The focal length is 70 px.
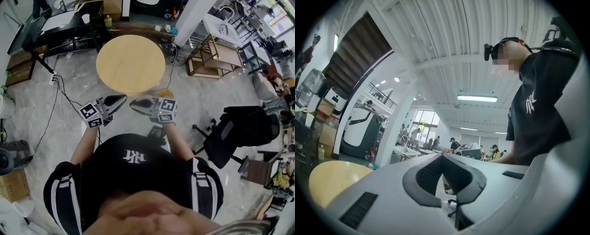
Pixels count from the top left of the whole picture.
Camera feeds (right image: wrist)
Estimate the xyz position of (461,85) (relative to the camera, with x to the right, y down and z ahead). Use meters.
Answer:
(0.583, -0.997, 1.987)

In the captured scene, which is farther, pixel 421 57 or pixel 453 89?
pixel 453 89

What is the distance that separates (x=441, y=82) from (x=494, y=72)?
1.512m

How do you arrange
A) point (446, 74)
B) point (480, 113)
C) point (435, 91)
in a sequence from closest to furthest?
point (446, 74) → point (435, 91) → point (480, 113)

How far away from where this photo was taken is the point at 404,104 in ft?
4.771

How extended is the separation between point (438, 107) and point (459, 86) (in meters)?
1.471

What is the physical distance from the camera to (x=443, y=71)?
5.588 feet

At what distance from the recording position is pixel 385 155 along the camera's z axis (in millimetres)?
1026

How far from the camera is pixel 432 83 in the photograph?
218.6 centimetres

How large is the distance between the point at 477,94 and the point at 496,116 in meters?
1.795

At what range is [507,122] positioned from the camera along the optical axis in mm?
3120

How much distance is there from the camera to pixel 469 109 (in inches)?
116.60

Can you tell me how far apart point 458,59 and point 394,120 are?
1836 millimetres

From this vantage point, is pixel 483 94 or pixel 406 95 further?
pixel 483 94

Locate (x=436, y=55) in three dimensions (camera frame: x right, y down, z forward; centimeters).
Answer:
(-14.7, -146.8, 131.3)

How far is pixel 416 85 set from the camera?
1.708 m

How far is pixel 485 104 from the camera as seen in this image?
2443mm

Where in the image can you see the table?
(332, 177)
